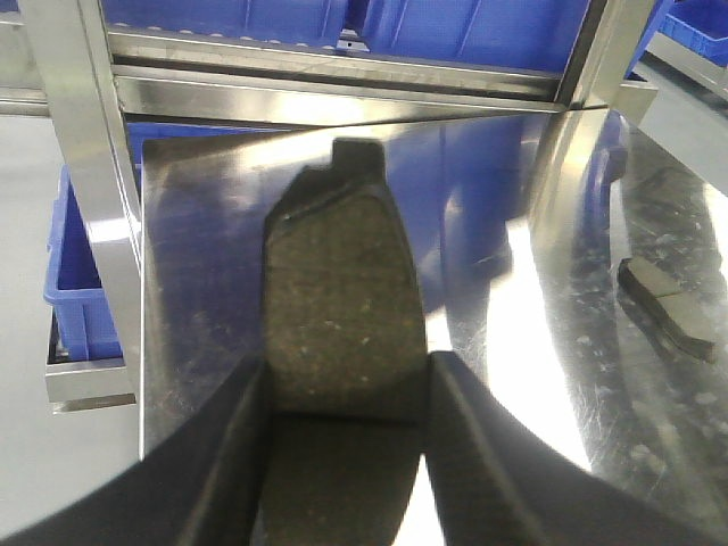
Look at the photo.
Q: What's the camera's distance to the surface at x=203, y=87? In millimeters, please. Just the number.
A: 598
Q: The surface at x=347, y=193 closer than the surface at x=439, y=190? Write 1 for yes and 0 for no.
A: 1
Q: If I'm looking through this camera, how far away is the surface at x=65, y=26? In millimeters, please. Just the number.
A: 512
